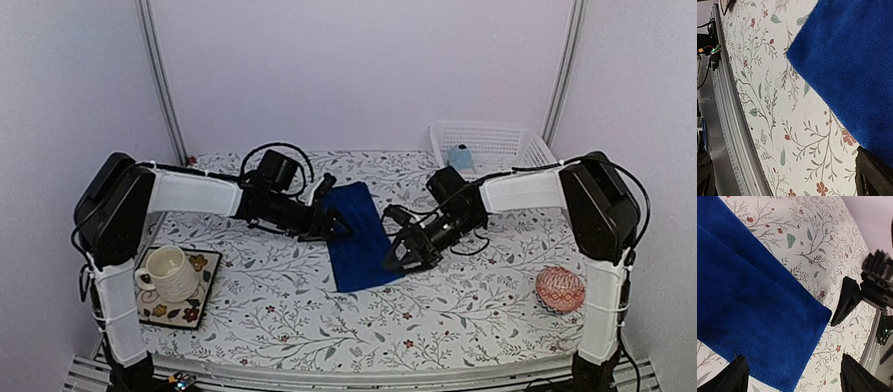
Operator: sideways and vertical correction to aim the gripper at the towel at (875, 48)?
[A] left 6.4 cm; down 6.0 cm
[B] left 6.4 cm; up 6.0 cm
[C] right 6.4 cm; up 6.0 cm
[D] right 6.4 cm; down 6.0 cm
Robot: [C] right 6.4 cm; up 6.0 cm
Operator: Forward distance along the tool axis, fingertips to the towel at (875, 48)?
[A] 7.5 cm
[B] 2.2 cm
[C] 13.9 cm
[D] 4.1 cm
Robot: [D] 4.1 cm
